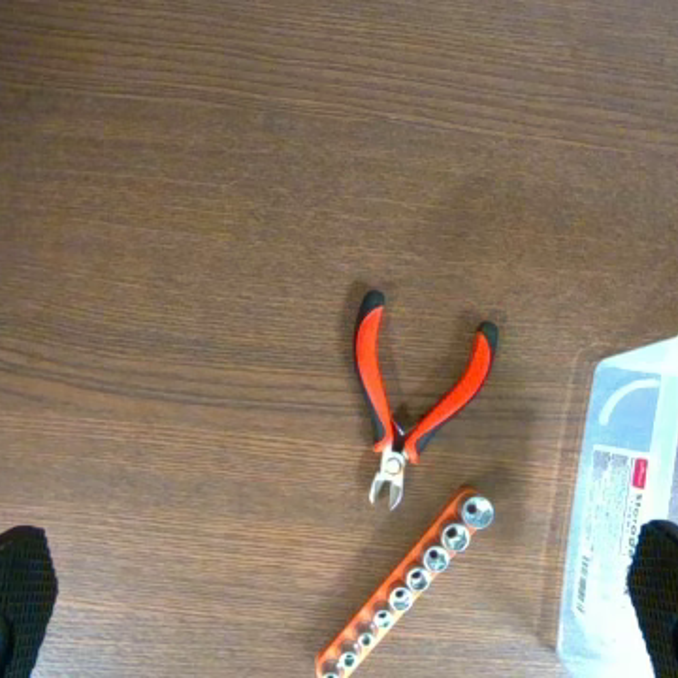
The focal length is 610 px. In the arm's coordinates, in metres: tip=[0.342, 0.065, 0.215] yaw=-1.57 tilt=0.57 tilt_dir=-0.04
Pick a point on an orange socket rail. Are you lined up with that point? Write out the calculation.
Orange socket rail: pixel (351, 643)
Spot straight below the gripper: (332, 455)
Offset right in the picture: about 0.011 m
Offset up in the picture: about -0.092 m
Picture right, in the arm's axes = (cos(yaw), sin(yaw)) = (cos(-1.57), sin(-1.57)) = (0.001, -1.000)
Picture up, in the arm's axes = (-sin(yaw), cos(yaw)) = (1.000, 0.001)
Move = offset right * picture right + offset up * picture up = 0.011 * (0.001, -1.000) + (-0.092) * (1.000, 0.001) = (-0.092, -0.011) m
Goal = tip + move = (0.342, 0.065) + (-0.092, -0.011) = (0.250, 0.054) m
Length of the move = sqrt((-0.092)^2 + (-0.011)^2) = 0.093 m
Lined up (within 0.02 m)? 0.093 >= 0.02, so no
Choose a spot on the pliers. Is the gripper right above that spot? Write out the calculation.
Pliers: pixel (402, 449)
Spot straight below the gripper: (332, 455)
Offset right in the picture: about 0.036 m
Offset up in the picture: about 0.005 m
Picture right, in the arm's axes = (cos(yaw), sin(yaw)) = (cos(-1.57), sin(-1.57)) = (0.001, -1.000)
Picture up, in the arm's axes = (-sin(yaw), cos(yaw)) = (1.000, 0.001)
Move = offset right * picture right + offset up * picture up = 0.036 * (0.001, -1.000) + 0.005 * (1.000, 0.001) = (0.005, -0.036) m
Goal = tip + move = (0.342, 0.065) + (0.005, -0.036) = (0.347, 0.029) m
Length of the move = sqrt(0.005^2 + (-0.036)^2) = 0.036 m
Lined up (within 0.02 m)? 0.036 >= 0.02, so no
